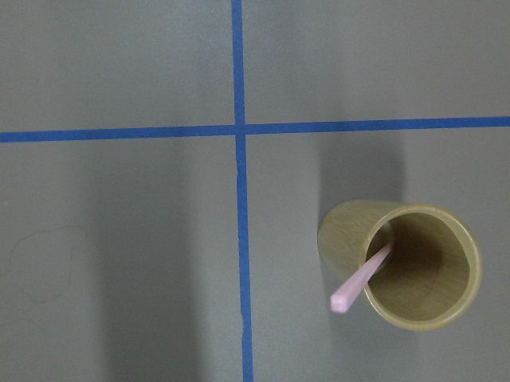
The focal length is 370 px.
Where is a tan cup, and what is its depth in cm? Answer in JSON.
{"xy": [425, 286], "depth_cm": 28.2}
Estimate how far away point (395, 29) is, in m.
0.364
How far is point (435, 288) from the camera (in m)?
0.271
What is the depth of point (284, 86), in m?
0.361
